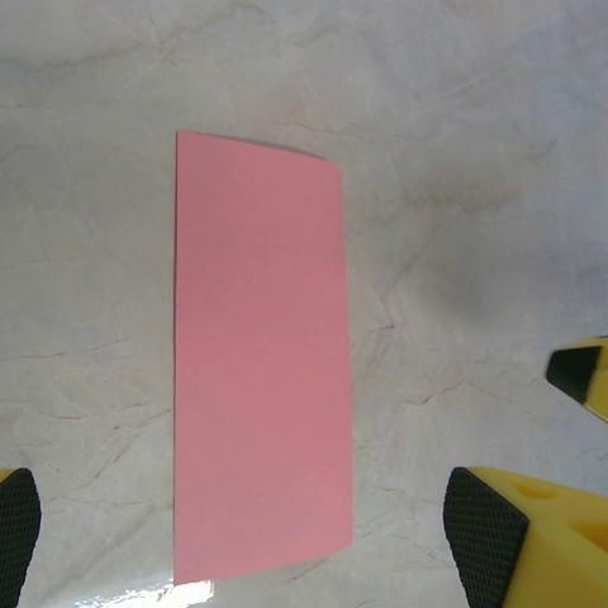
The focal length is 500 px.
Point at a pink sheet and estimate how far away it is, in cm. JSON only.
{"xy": [264, 459], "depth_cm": 22.9}
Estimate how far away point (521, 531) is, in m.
0.07
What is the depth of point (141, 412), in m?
0.20
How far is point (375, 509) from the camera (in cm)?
27.0
